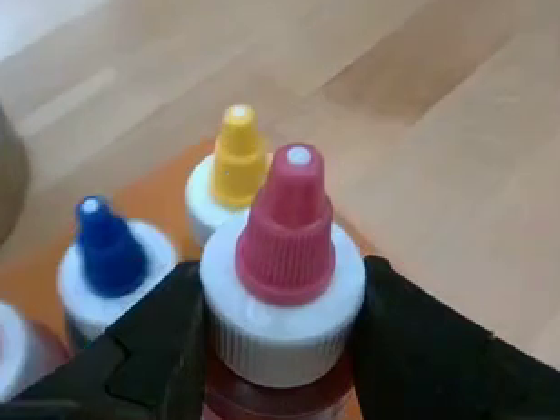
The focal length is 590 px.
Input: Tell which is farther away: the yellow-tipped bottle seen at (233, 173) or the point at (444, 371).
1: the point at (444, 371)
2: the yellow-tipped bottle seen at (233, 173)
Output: 2
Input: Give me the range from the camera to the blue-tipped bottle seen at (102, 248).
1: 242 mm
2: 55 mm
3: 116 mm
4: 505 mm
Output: 3
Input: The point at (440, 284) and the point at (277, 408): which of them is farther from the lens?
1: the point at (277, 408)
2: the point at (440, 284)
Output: 2
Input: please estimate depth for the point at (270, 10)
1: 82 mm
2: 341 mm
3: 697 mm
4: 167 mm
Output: 2
